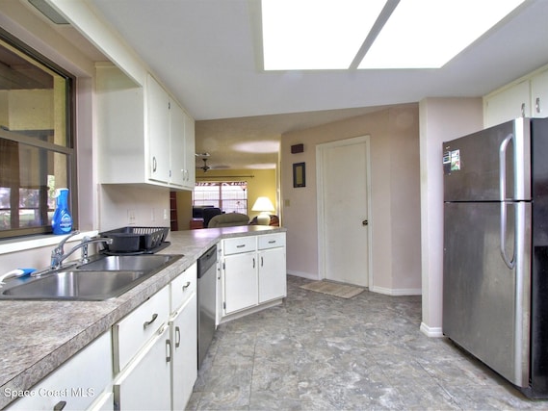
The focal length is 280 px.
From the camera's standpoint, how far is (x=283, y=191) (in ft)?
15.0

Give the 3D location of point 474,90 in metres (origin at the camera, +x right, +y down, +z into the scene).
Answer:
(1.54, -0.88, 2.16)

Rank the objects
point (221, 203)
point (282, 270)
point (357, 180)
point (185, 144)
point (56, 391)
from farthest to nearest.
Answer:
point (221, 203), point (357, 180), point (282, 270), point (185, 144), point (56, 391)

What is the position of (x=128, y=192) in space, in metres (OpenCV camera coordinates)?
(-1.10, -0.10, 2.11)

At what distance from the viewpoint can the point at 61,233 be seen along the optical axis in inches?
56.8

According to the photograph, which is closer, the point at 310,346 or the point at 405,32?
the point at 405,32

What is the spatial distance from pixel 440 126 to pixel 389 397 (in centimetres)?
199

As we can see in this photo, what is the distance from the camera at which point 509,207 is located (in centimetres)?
159

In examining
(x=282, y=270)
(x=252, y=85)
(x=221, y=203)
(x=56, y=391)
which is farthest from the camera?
(x=221, y=203)

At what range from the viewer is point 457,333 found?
202 cm

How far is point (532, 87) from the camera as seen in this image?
185 centimetres

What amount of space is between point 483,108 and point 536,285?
1451 mm

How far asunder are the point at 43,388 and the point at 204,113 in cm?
252

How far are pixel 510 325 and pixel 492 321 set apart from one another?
12 cm

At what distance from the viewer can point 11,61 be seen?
1.32 metres

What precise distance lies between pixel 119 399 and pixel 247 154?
5806mm

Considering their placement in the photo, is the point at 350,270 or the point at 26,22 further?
the point at 350,270

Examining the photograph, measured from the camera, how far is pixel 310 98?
7.63 feet

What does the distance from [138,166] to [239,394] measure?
59.2 inches

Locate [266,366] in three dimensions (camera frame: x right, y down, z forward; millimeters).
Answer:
(-54, 1097, 1906)

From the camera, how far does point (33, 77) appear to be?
1.46m

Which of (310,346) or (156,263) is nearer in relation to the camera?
(156,263)

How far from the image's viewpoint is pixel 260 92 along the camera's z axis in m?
2.20
